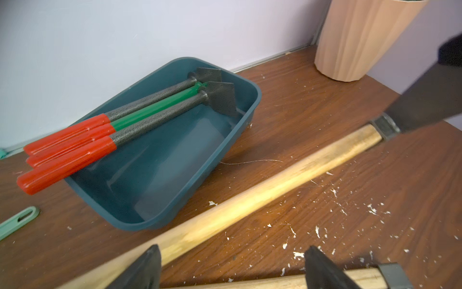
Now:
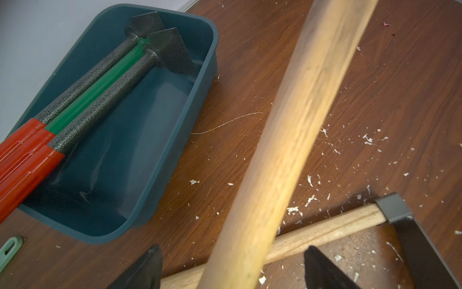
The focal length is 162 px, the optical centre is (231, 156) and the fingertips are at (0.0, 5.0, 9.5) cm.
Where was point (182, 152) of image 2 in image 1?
[208, 174]
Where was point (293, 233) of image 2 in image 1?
[297, 276]
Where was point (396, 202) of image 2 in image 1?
[397, 272]
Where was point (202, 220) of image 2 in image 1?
[211, 241]
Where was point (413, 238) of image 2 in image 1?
out of view
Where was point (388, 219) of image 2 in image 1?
[389, 286]
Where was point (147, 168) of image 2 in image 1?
[174, 180]
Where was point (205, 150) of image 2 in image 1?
[228, 179]
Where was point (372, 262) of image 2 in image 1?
out of view
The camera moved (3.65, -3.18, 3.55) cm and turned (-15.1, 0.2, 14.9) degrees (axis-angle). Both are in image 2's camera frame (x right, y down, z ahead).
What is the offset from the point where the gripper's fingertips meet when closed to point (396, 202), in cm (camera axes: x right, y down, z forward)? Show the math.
In image 1: (397, 272)
Lens distortion: small, but non-square pixels can throw off triangulation
Estimated depth ≈ 20.5 cm
Right of the camera ≈ 20.9 cm
Down from the camera ≈ 5.3 cm
Offset = (right, down, depth) - fingertips = (20.9, 5.3, 20.5) - (0.0, 5.0, 9.5) = (20.9, 0.3, 11.0) cm
Between the fingers? no
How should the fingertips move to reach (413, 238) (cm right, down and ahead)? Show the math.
In image 1: out of view, so can't triangulate
Estimated depth ≈ 19.6 cm
Right of the camera ≈ 22.1 cm
Down from the camera ≈ 9.1 cm
Offset = (right, down, depth) - fingertips = (22.1, 9.1, 19.6) - (0.0, 5.0, 9.5) = (22.1, 4.1, 10.1) cm
Between the fingers? no
